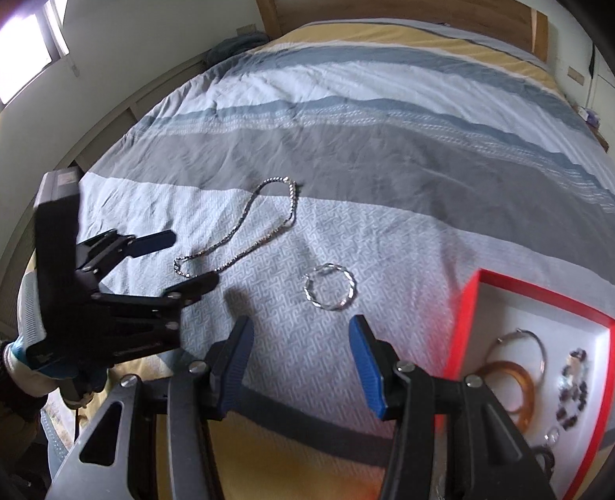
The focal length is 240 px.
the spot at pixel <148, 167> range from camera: 0.381 metres
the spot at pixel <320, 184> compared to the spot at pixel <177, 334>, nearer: The spot at pixel <177, 334>
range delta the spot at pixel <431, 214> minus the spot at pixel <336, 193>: -0.036 metres
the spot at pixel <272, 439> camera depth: 0.126 metres
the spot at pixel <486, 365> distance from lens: 0.127 metres
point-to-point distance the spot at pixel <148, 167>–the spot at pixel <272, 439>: 0.486 metres
